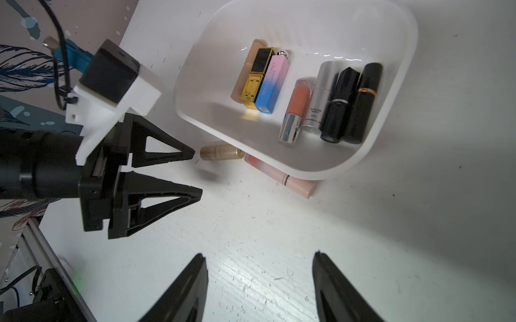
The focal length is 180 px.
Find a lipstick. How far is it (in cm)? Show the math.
Position in the image: (339, 109)
Opposite edges: (331, 102), (350, 108)
Apparent size = √((350 − 331)² + (108 − 102)²) = 20 px
Real size ≈ 2.1 cm
Depth = focal length × real size ÷ apparent size = 180 × 2.1 ÷ 20 = 18.9 cm
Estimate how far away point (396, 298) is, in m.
0.155
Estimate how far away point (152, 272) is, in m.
0.269
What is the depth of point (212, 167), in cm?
26.7
